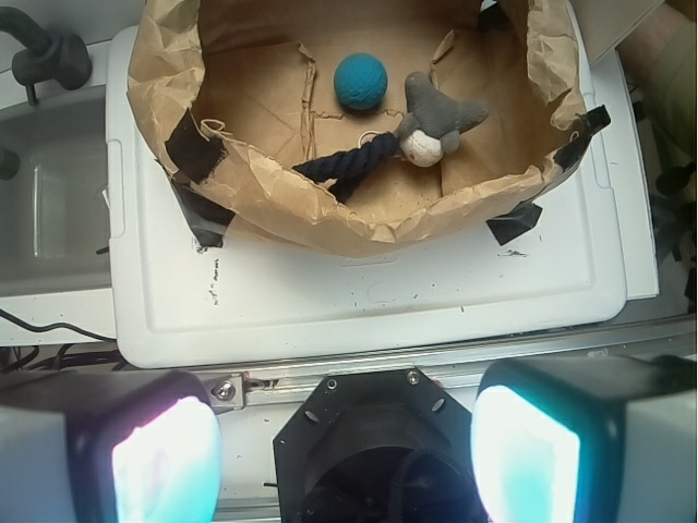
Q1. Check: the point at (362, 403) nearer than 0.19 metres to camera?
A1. no

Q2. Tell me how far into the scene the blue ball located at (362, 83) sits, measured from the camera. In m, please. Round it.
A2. ~0.26 metres

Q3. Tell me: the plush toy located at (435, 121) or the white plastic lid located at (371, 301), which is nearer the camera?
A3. the plush toy

